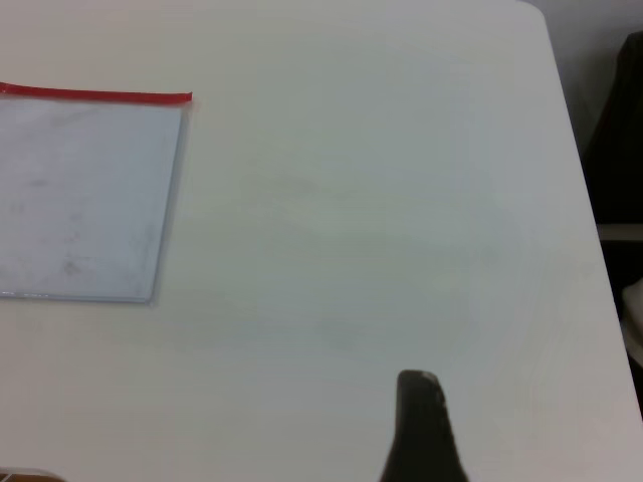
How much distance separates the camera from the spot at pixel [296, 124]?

about 0.621 metres

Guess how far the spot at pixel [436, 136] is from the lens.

about 0.624 metres

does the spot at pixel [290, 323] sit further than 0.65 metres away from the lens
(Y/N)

N

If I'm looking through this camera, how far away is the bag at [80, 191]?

about 0.560 metres

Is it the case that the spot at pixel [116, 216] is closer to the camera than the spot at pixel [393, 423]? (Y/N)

N

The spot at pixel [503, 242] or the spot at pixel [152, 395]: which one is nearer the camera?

the spot at pixel [152, 395]

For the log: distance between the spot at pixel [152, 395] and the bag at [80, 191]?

about 0.208 metres

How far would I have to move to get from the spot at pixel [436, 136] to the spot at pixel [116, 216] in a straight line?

about 0.322 metres

